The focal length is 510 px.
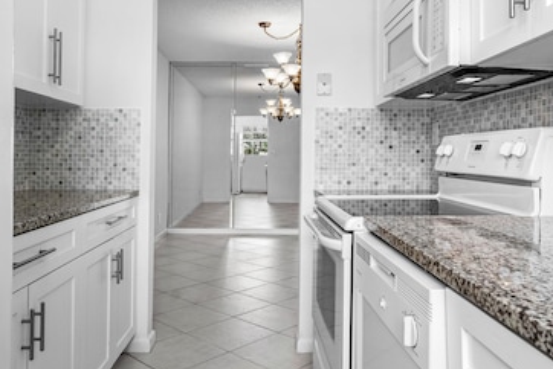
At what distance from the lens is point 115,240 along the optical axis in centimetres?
249

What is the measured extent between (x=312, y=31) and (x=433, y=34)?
126 centimetres

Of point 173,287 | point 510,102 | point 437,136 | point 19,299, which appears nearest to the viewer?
point 19,299

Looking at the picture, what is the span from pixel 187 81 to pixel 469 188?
597cm

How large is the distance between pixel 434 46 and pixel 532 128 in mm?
409

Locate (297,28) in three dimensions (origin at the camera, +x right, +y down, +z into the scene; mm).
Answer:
(231, -1693, 5416)

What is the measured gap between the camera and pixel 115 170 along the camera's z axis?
2.85 metres

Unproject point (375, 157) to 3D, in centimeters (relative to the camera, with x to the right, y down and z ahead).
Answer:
(54, -15, 270)

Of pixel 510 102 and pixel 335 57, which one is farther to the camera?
pixel 335 57

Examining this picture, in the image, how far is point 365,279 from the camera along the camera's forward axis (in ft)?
4.18

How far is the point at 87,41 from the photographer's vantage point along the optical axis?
111 inches

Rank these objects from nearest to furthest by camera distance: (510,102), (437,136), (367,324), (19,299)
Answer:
(367,324), (19,299), (510,102), (437,136)

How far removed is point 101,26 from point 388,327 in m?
2.40

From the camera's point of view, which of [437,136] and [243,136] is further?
[243,136]

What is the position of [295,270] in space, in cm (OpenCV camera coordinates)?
(19, 76, 459)

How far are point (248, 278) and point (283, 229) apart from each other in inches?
91.2

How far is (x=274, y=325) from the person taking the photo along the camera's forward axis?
3215 mm

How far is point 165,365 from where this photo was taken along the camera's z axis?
2.69 meters

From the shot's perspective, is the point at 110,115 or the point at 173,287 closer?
the point at 110,115

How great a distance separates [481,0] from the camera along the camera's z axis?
1.29 metres

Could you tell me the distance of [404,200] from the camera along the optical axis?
6.78 feet

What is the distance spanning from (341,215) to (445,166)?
0.82m

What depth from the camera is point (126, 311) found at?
2.69 m
